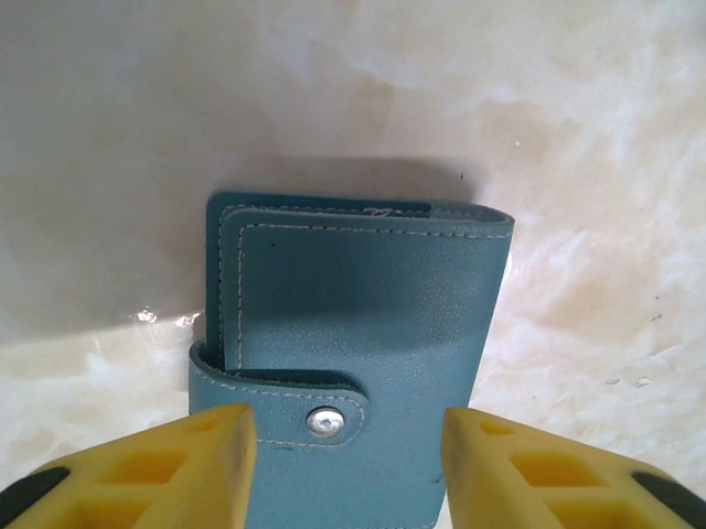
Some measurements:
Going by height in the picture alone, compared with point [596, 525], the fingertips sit higher.
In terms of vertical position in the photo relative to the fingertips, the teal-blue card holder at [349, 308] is further up.
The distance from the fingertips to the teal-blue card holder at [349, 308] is 2.6 centimetres.
